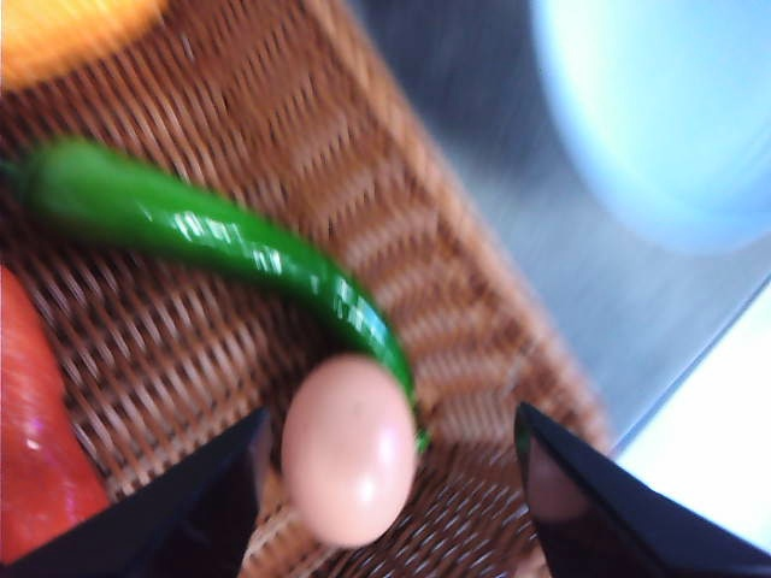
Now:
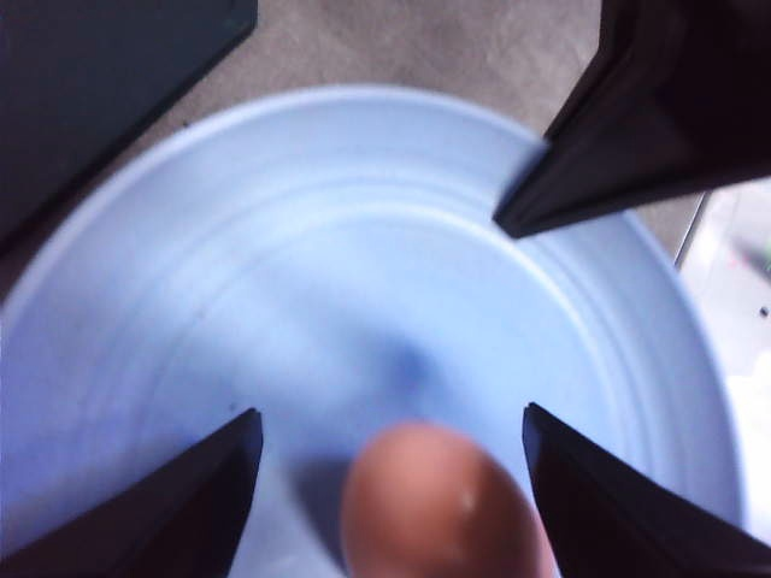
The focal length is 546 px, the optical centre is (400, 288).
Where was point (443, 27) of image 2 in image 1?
out of view
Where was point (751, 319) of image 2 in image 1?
out of view
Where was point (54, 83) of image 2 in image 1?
out of view
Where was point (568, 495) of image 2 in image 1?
on the gripper
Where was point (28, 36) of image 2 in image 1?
out of view
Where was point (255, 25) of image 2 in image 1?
out of view
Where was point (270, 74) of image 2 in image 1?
out of view
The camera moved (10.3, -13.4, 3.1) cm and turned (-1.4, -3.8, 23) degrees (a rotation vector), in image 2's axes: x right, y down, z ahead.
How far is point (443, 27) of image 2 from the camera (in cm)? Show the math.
In image 1: out of view, so can't triangulate
Estimated depth ~ 33.2 cm
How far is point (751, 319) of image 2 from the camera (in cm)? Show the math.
In image 1: out of view, so can't triangulate
Estimated depth ~ 32.2 cm
